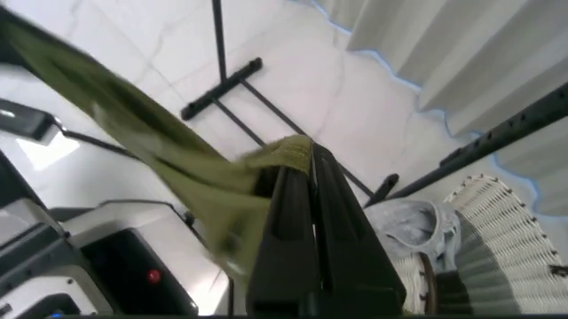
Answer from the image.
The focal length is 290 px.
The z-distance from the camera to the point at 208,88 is 1.146 m.
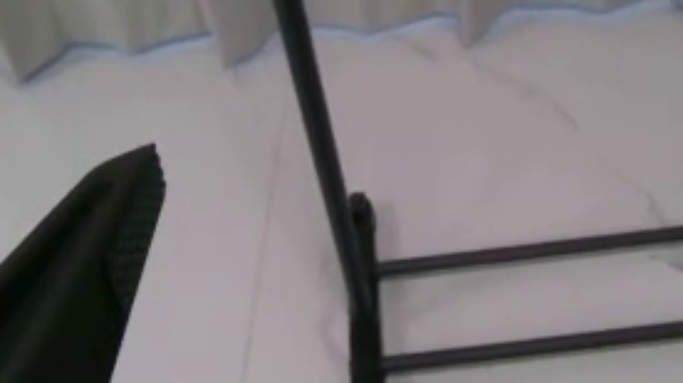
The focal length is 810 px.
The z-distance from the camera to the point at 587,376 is 0.862 m.
